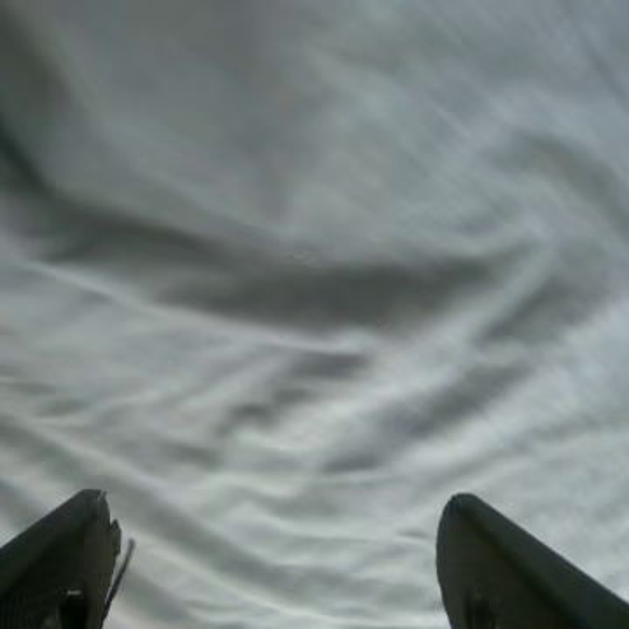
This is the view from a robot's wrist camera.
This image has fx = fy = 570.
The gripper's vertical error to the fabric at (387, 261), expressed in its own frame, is 2.2 cm up.
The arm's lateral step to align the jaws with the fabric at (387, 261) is 2.9 cm to the right.
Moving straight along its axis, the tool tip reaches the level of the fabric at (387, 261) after 7.0 cm.
